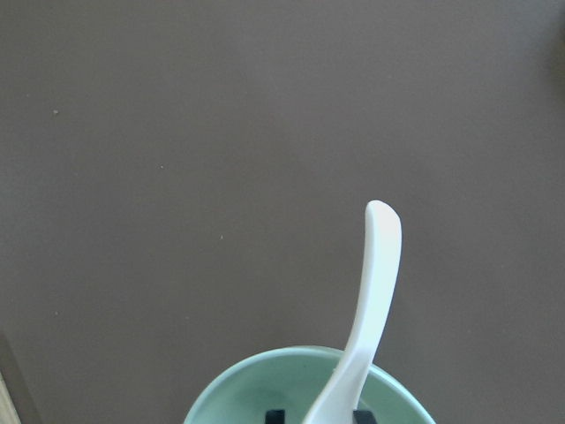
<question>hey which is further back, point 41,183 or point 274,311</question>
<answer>point 41,183</answer>
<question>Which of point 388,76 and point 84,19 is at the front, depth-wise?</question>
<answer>point 388,76</answer>
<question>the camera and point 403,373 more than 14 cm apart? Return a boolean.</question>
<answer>true</answer>
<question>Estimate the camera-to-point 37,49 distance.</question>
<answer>30 cm</answer>
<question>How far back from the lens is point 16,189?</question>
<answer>30 cm</answer>
